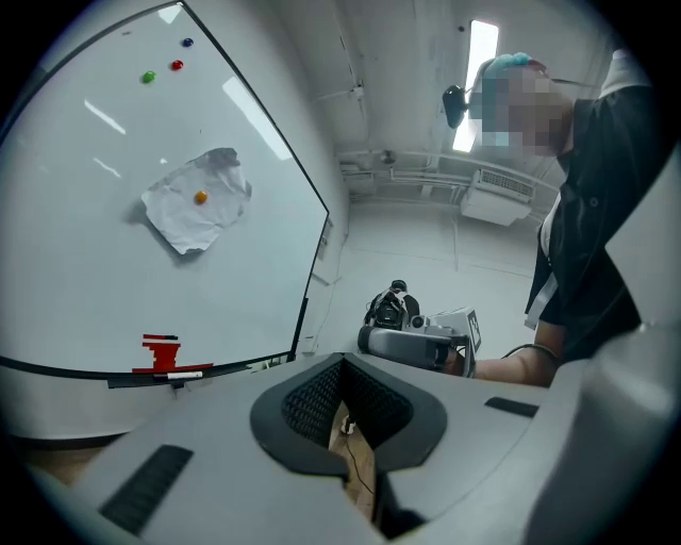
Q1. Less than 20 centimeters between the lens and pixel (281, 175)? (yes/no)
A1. no

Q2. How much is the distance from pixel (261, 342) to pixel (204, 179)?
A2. ~61.2 centimeters

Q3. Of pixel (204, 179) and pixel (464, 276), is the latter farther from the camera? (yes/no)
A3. yes

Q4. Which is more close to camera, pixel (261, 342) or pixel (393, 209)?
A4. pixel (261, 342)

